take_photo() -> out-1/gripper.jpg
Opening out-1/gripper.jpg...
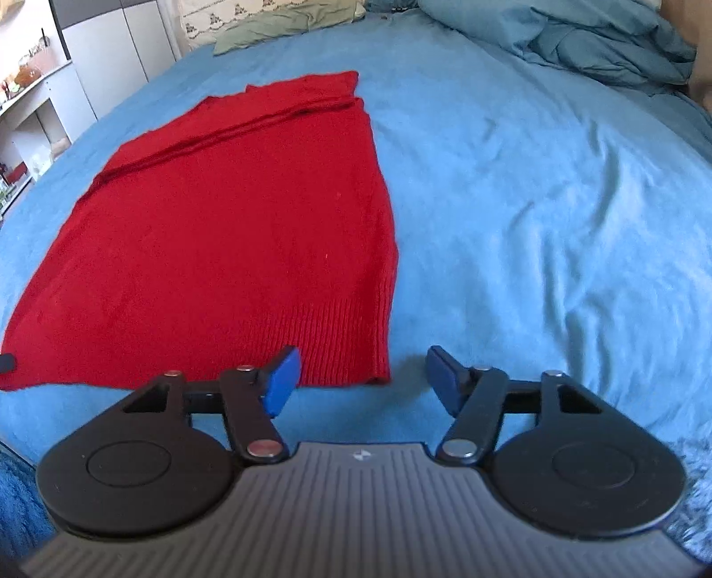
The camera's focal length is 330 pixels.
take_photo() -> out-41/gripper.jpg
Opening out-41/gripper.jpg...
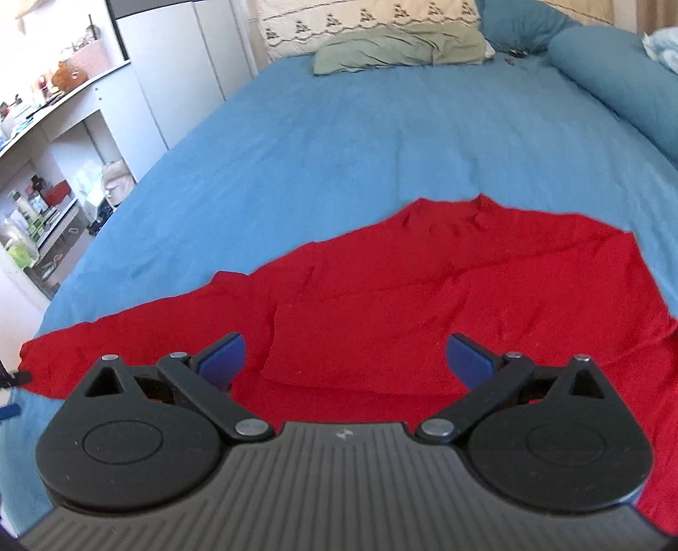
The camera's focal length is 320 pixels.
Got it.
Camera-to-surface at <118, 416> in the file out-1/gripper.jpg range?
About 59 mm.
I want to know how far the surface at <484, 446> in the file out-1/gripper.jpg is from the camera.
Looks like 59 mm.
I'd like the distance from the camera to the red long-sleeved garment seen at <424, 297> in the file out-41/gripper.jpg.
328 mm.
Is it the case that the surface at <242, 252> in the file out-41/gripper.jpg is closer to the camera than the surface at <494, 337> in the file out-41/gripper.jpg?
no
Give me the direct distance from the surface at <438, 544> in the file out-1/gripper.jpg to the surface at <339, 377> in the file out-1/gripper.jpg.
~138 mm
